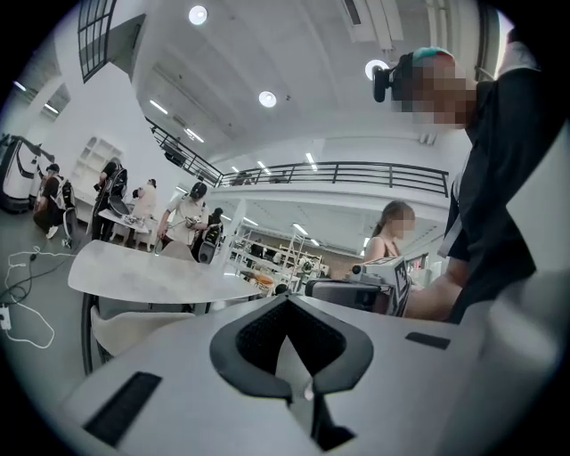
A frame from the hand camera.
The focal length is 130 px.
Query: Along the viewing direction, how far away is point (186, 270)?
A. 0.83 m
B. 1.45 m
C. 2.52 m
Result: A
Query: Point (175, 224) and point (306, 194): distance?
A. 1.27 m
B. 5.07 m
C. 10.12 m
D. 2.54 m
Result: D
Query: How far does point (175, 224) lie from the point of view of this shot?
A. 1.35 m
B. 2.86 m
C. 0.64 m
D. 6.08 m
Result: A
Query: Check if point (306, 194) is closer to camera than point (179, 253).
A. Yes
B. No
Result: B
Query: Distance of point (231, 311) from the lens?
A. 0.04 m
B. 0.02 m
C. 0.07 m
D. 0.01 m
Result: C
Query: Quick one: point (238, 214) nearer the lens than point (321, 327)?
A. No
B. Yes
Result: A
